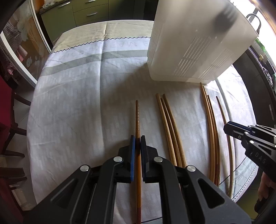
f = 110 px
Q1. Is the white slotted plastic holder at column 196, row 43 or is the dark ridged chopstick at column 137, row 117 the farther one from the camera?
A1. dark ridged chopstick

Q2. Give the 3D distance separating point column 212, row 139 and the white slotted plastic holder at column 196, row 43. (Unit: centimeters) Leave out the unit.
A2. 14.5

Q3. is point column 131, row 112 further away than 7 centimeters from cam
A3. yes

